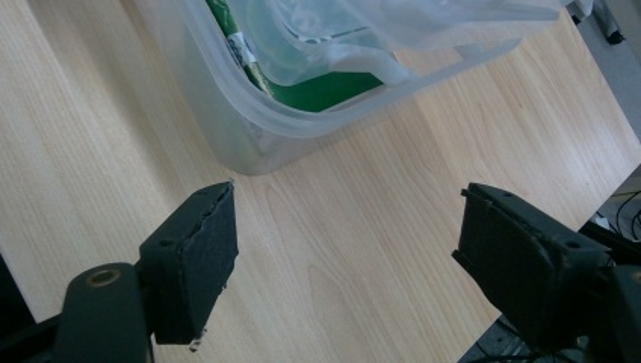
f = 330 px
- camera-to-surface at (216, 109) distance: 18 centimeters
- the surface at (334, 269) range from camera: 22 centimeters
- camera range to the surface at (366, 297): 23 centimeters
- estimated depth of the surface at (88, 198): 17 centimeters
- the surface at (381, 47) depth value: 16 centimeters
- distance the surface at (64, 102) to the surface at (88, 198): 6 centimeters
